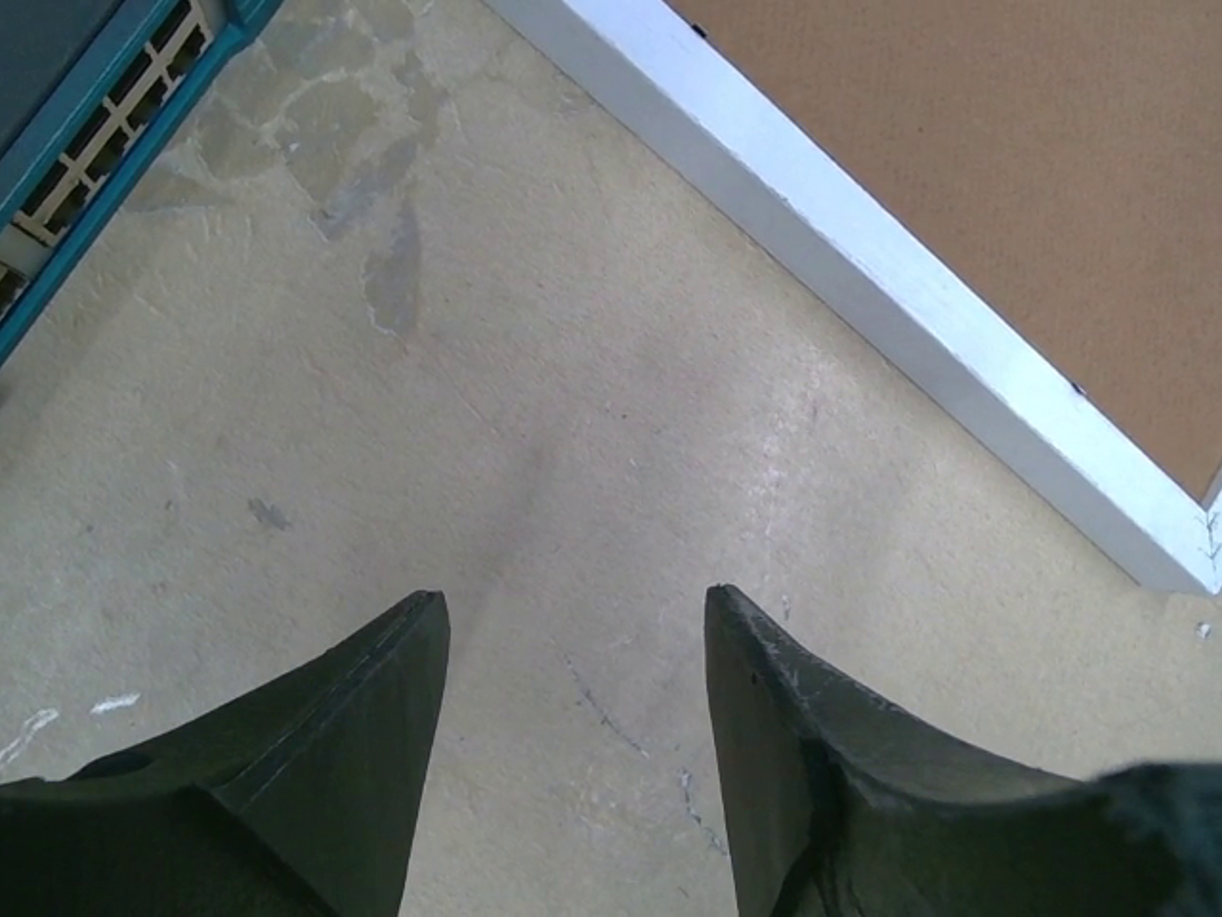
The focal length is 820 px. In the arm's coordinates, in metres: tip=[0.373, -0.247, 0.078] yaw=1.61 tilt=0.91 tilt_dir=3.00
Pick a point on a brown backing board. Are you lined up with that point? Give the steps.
Brown backing board: pixel (1127, 153)
Going straight down, the gripper lands at: (528, 578)
Offset right in the picture ≈ 0.183 m
Offset up in the picture ≈ 0.130 m
Picture right, in the arm's axes = (cos(yaw), sin(yaw)) = (cos(1.61), sin(1.61)) = (-0.039, 0.999)
Picture up, in the arm's axes = (-sin(yaw), cos(yaw)) = (-0.999, -0.039)
Move = offset right × picture right + offset up × picture up = 0.183 × (-0.039, 0.999) + 0.130 × (-0.999, -0.039) = (-0.137, 0.178) m
Goal = tip + move = (0.373, -0.247) + (-0.137, 0.178) = (0.236, -0.069) m
Length of the move = √((-0.137)² + 0.178²) = 0.225 m
Lined up (within 0.02 m)? 0.225 ≥ 0.02, so no
